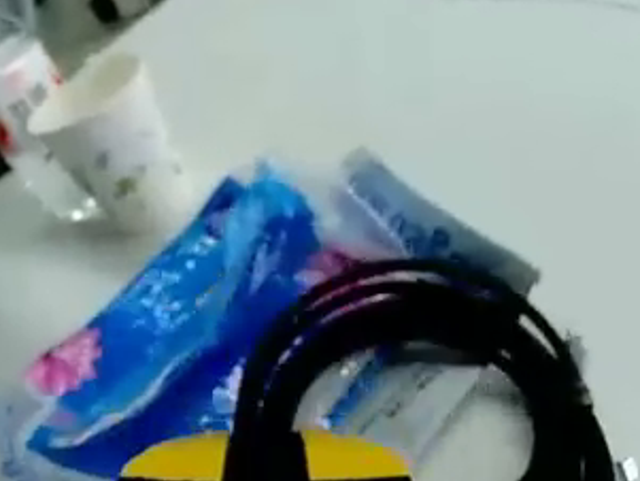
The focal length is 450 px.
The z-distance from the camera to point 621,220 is 0.163 metres.
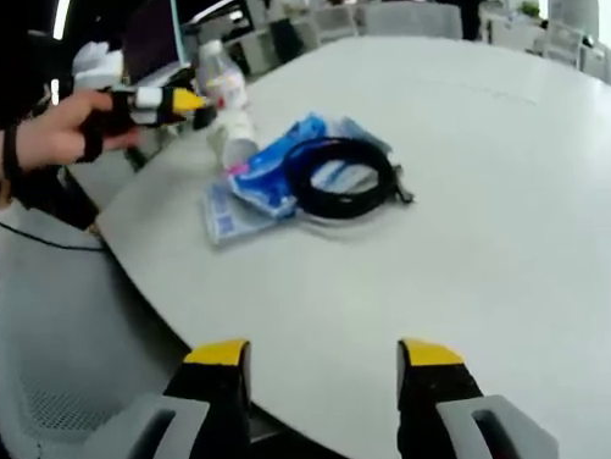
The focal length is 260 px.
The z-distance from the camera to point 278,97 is 0.518 metres.
